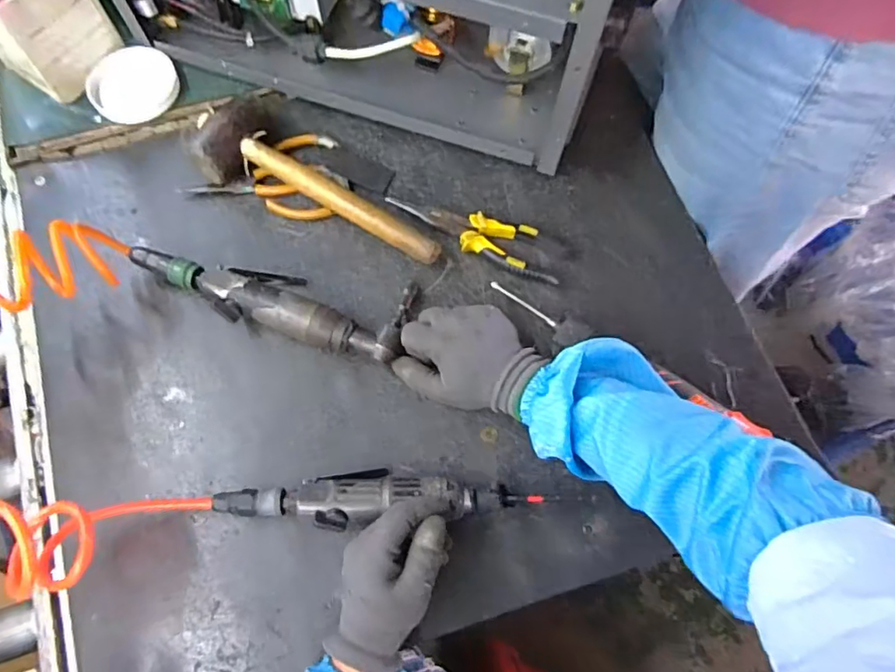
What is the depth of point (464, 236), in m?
0.560
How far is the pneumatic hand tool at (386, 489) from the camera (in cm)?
47.3
